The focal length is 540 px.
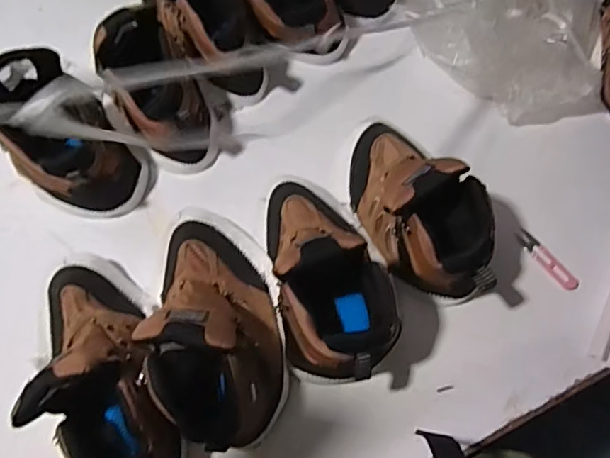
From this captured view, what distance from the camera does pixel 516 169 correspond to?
74.3cm

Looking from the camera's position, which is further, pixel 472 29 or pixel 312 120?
pixel 312 120

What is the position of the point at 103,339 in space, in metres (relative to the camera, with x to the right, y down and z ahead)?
(-0.209, 0.117, 0.586)

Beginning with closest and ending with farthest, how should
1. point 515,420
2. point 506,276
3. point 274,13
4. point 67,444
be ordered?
point 67,444, point 515,420, point 506,276, point 274,13

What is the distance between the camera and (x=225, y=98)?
82.1 cm

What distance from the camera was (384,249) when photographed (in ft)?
2.220

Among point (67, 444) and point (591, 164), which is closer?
point (67, 444)

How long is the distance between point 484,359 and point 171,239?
16.61 inches

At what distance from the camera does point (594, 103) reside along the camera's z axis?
776 millimetres

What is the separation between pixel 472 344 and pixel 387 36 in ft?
1.633

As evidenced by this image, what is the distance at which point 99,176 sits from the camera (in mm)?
688

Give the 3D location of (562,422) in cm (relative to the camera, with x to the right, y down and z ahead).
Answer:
(61.4, 46.2, 121.5)

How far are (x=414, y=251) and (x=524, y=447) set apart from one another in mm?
891

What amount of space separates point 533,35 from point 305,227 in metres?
0.413

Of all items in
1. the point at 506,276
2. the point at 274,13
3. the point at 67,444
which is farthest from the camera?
the point at 274,13

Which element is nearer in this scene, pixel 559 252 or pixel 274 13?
pixel 559 252

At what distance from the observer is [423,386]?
63.7cm

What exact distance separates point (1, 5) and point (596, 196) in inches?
39.57

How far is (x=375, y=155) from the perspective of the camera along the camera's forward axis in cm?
72.6

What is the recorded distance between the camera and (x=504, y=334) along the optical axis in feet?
2.161

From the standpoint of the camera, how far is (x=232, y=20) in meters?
0.709

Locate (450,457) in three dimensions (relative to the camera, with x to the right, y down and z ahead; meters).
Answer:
(0.123, 0.194, 0.440)

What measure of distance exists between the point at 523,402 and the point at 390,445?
0.562 feet
